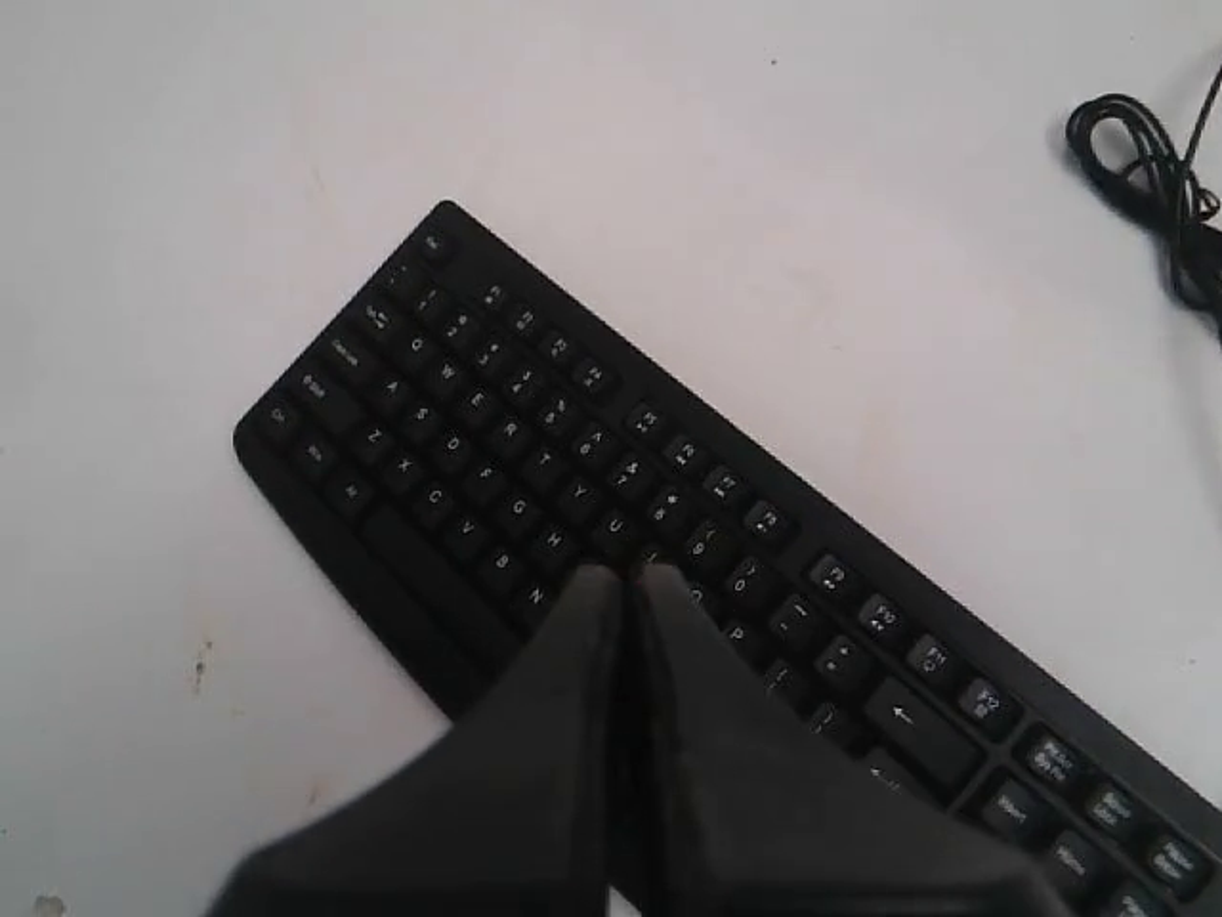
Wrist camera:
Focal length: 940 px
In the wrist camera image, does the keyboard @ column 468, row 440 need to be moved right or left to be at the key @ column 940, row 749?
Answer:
right
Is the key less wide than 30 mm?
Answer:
yes
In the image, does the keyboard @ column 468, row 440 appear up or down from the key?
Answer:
up
